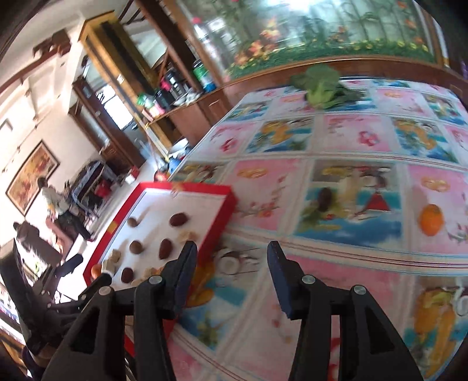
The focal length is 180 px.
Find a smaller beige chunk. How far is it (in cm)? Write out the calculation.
Location: (190, 236)
Edge pixels: (177, 237), (197, 234)
Span in the image = √((197 − 177)² + (237 − 234)²) = 20 px
True span ≈ 2.8 cm
Distance from the camera = focal length × true span / span in the image = 180 × 2.8 / 20 = 25.2 cm
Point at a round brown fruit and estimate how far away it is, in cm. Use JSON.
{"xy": [166, 243], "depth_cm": 23.5}
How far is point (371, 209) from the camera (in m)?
0.15
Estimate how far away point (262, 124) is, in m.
0.39
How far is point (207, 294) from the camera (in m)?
0.18
